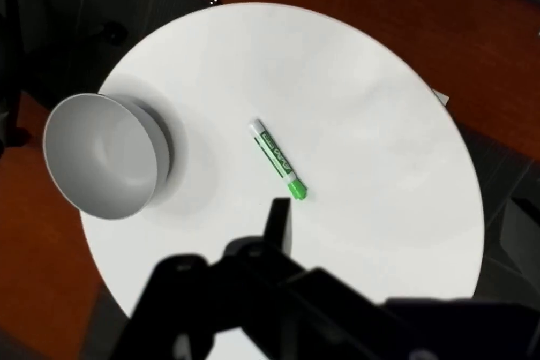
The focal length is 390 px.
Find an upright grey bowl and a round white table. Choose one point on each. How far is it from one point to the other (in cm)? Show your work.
Upright grey bowl: at (102, 157), depth: about 59.3 cm
Round white table: at (362, 109), depth: about 48.1 cm
Difference in the image plane: about 38.4 cm
Depth difference = 59.3 - 48.1 = 11.2 cm
Distance = sqrt(difference in the image plane^2 + depth difference^2) = sqrt(38.4^2 + 11.2^2) = 40.0 cm
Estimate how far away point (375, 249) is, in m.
0.534
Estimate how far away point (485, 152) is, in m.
1.236
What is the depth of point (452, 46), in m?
1.173
